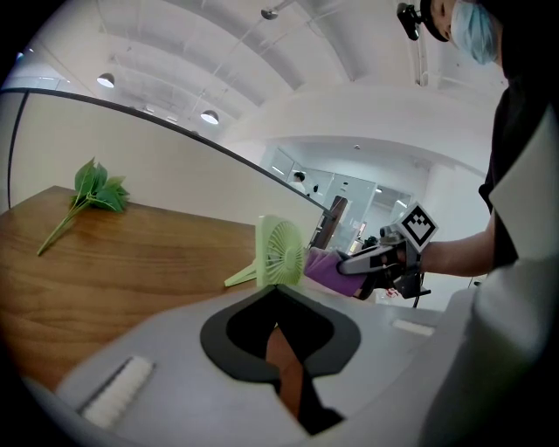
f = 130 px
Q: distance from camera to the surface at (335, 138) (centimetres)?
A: 184.3 cm
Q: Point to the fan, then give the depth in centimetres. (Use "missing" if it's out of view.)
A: (279, 253), 19.4 cm
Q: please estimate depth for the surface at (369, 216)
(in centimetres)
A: 308.5 cm
